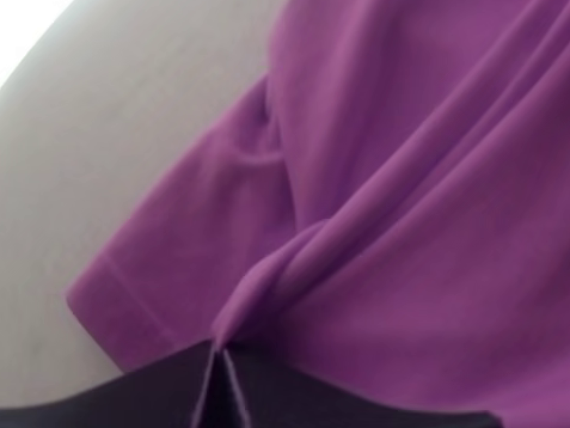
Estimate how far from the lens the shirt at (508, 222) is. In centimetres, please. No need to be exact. Approx. 10 centimetres.
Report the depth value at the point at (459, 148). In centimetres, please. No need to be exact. Approx. 11 centimetres.
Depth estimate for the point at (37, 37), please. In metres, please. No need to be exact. Approx. 0.24 metres.
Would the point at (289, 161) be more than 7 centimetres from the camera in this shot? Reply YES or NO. YES.
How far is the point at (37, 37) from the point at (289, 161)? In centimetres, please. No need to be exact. Approx. 24 centimetres.
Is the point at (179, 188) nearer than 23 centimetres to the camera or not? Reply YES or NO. YES.
